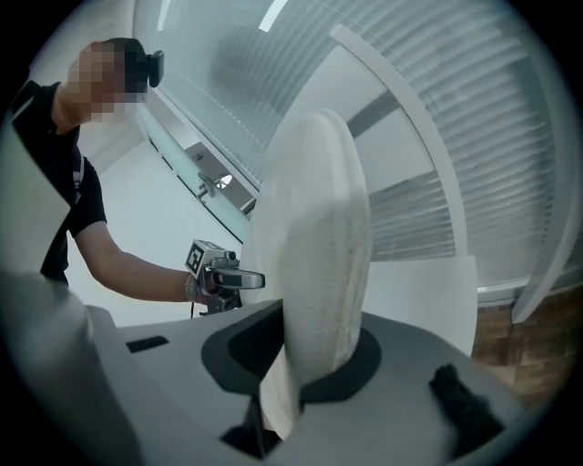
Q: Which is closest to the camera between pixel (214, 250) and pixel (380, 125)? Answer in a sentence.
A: It looks like pixel (380, 125) is nearer.
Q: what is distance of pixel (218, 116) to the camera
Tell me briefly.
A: Depth: 36.6 cm.
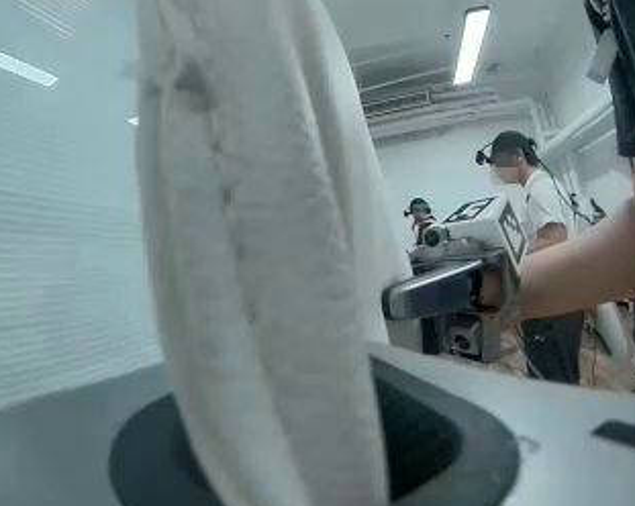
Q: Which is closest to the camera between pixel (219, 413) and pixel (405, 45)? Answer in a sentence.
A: It looks like pixel (219, 413) is nearer.
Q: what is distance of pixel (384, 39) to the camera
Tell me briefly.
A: Depth: 242.7 cm.
